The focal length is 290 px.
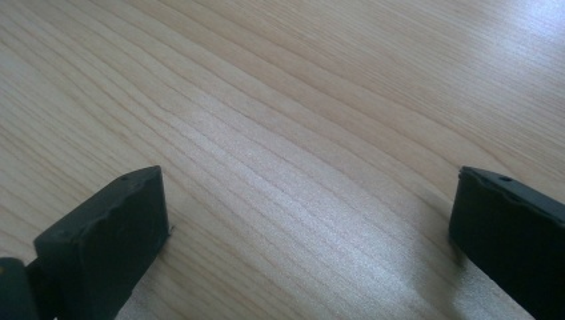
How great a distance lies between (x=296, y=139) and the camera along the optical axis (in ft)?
0.364

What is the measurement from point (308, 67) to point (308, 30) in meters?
0.024

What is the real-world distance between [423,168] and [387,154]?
0.014 m

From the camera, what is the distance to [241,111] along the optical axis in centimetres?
11.7

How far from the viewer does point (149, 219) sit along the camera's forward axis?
0.244 ft

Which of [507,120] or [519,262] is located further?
[507,120]

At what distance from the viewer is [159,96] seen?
0.120m

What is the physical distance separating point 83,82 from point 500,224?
0.157 meters

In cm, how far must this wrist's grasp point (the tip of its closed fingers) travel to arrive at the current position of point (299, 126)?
2.2

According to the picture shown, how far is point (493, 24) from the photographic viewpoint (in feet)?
0.458

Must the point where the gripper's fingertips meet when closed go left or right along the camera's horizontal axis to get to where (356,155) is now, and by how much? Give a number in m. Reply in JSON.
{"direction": "right", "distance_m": 0.019}

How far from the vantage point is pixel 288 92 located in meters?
0.121

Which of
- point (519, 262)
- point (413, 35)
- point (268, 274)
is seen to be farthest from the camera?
point (413, 35)

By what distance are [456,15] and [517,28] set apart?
0.028 meters

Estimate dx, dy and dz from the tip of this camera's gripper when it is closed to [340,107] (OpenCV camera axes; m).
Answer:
(0.015, -0.030, 0.005)

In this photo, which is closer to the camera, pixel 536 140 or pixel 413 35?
pixel 536 140

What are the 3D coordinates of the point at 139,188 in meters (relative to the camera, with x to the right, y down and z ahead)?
(-0.034, 0.007, 0.069)

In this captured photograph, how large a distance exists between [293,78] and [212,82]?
35 mm

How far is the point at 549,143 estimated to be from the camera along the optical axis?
0.110 m

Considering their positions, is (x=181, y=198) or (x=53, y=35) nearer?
(x=181, y=198)

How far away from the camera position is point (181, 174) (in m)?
0.105

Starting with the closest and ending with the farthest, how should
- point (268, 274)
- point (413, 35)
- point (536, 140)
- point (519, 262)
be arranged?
1. point (519, 262)
2. point (268, 274)
3. point (536, 140)
4. point (413, 35)

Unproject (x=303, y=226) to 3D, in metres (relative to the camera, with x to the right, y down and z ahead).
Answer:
(0.007, 0.022, 0.096)

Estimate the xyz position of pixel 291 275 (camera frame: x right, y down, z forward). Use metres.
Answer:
(0.003, 0.036, 0.090)

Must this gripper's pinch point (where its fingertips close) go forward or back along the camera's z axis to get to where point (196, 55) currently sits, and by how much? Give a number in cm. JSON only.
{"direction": "forward", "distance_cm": 1.8}

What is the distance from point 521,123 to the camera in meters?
0.114

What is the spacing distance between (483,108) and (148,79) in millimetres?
141
